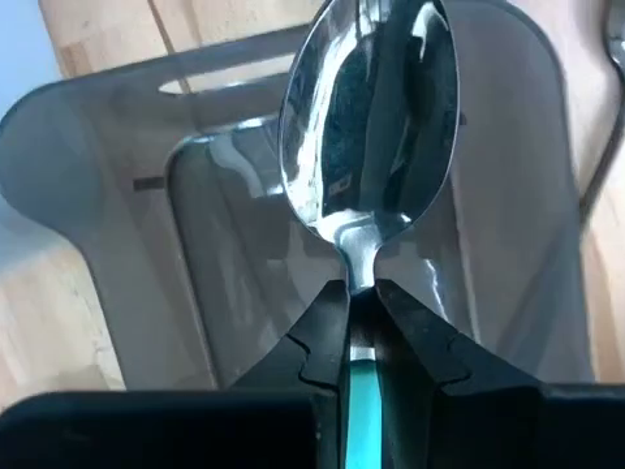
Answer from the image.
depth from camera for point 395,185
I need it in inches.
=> Looks like 3.9 inches.
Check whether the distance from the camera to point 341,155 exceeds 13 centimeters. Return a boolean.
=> False
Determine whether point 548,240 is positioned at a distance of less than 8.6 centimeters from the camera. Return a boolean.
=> False
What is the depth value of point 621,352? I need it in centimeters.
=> Maybe 18.3 centimeters.
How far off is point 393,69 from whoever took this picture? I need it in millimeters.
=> 92 millimeters.
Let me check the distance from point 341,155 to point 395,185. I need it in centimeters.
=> Around 1.4 centimeters.
